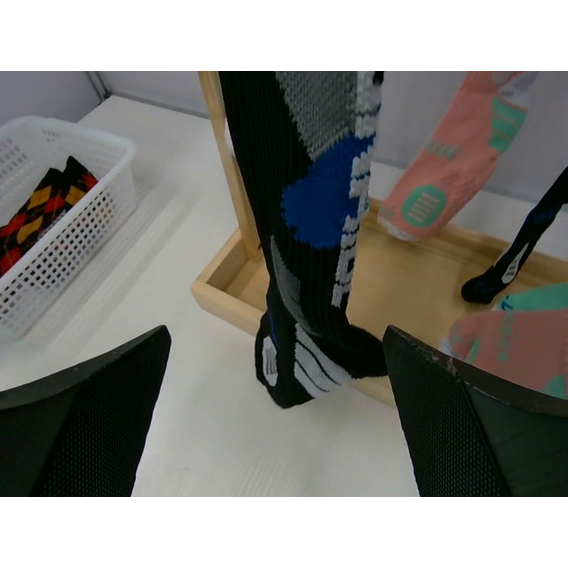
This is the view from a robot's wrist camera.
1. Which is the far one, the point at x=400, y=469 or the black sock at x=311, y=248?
I think the point at x=400, y=469.
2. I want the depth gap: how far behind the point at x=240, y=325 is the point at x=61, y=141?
About 5.2 inches further away.
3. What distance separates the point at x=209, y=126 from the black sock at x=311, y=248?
~26.5 inches
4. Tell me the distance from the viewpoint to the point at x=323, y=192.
Estimated at 3.7 inches.
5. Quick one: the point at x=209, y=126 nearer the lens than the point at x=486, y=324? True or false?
False
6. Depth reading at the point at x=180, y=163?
24.9 inches.
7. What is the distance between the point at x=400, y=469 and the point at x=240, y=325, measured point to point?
Around 9.2 inches.
